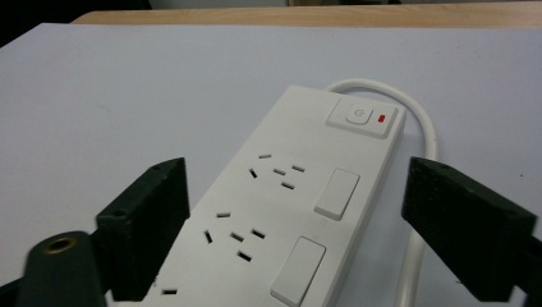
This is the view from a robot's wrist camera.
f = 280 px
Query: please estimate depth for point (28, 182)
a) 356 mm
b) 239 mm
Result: b) 239 mm
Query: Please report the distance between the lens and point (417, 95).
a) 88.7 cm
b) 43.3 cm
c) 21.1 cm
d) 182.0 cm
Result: c) 21.1 cm
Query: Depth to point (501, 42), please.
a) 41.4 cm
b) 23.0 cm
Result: b) 23.0 cm
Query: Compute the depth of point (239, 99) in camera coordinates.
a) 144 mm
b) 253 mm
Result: b) 253 mm
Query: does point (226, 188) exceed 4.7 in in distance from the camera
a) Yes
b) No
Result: a) Yes
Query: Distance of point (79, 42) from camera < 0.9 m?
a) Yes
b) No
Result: a) Yes
